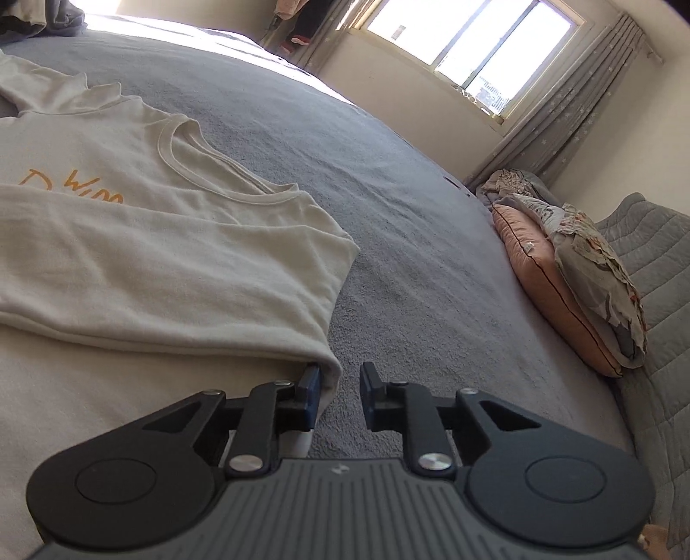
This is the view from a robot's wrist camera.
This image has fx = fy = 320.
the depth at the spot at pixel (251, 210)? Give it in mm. 240 mm
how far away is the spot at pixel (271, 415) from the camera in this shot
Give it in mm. 78 mm
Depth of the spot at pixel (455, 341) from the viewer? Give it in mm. 282 mm
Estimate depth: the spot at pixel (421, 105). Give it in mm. 2043 mm
